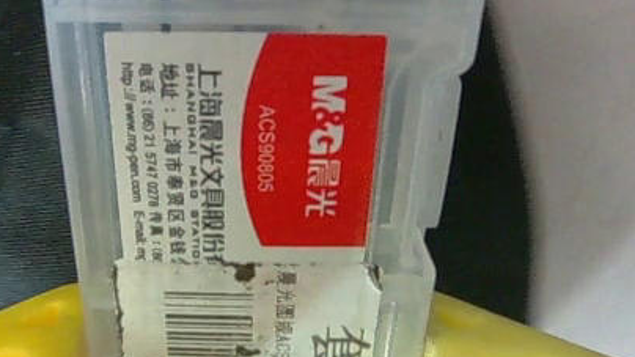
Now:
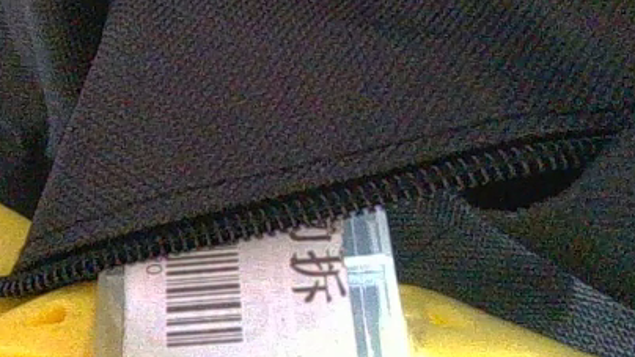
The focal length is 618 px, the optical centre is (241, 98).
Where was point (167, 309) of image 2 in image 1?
moved
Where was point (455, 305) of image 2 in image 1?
on the gripper
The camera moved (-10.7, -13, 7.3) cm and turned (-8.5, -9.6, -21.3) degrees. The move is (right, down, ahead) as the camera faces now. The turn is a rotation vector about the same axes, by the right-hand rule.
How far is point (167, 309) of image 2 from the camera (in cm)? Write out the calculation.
In image 1: it moved, so can't triangulate
Depth by eye ≈ 8.1 cm
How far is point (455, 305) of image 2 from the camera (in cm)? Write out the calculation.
In image 1: it moves with the camera, so can't triangulate
Depth by eye ≈ 8.3 cm
